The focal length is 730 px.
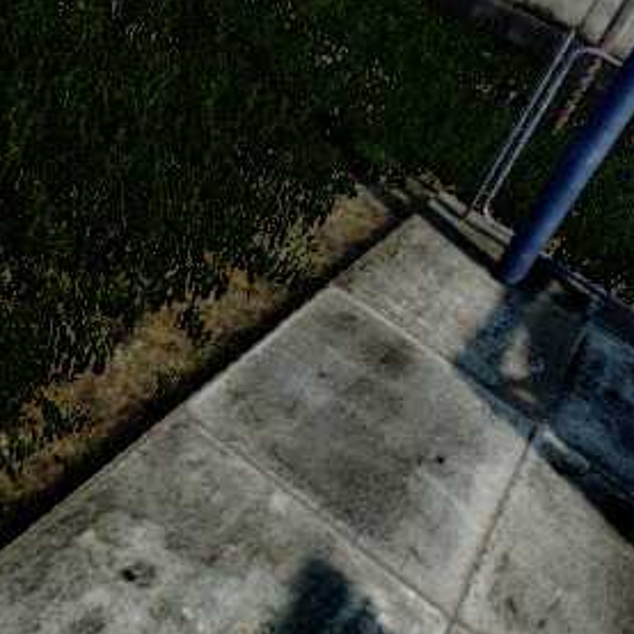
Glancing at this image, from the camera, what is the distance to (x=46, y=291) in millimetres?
5108

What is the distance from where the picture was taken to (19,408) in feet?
14.3

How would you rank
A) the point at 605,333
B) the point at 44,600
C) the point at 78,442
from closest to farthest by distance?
1. the point at 44,600
2. the point at 78,442
3. the point at 605,333

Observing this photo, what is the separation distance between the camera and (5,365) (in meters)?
4.29

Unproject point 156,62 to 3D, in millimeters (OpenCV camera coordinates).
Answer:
(-1667, -2697, 7547)

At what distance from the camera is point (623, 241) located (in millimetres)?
8676

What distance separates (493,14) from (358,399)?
39.9 ft

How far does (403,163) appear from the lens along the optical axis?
8440mm

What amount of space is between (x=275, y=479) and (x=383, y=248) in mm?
2972

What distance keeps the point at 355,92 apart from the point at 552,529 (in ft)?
20.7

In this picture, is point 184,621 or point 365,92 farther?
point 365,92

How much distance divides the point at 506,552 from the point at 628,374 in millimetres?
2823

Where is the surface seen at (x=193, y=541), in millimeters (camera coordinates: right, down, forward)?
(-629, 1136, 3946)

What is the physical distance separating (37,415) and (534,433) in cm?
349

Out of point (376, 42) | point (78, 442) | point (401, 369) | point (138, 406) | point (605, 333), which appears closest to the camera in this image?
point (78, 442)

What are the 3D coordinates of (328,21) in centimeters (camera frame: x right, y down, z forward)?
(19, -450, 1070)

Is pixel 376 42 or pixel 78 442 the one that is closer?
pixel 78 442

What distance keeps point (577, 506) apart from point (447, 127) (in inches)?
225

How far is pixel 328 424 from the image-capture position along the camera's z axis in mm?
4887

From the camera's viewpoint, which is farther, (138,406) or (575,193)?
(575,193)

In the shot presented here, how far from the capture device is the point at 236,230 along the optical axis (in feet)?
20.0

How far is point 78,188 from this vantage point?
5458 millimetres

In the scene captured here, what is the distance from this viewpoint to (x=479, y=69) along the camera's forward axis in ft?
40.3
